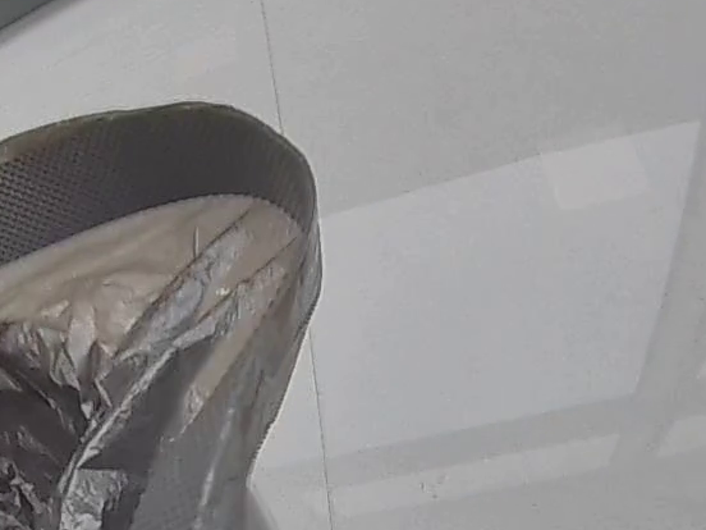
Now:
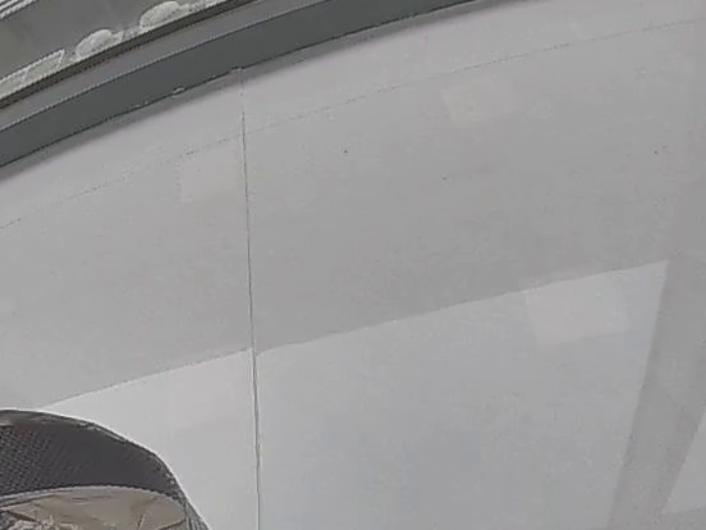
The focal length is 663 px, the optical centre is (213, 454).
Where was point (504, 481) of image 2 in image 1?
[578, 307]
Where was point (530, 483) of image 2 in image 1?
[606, 308]
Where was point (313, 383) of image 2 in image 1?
[358, 215]
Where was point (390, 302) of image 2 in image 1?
[435, 126]
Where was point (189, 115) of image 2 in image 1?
out of view
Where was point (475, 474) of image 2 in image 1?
[545, 300]
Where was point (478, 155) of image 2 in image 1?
out of view
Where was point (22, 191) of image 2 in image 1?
[16, 57]
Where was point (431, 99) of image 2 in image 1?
out of view
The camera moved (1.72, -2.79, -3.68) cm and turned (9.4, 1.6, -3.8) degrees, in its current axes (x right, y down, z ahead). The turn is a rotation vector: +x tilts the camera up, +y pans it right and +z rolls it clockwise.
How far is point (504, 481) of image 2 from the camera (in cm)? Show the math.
Match in image 1: (578, 307)
Lens distortion: too large to triangulate
Depth: about 37.6 cm
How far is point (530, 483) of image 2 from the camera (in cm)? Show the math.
Match in image 1: (606, 308)
Lens distortion: too large to triangulate
Depth: about 37.0 cm
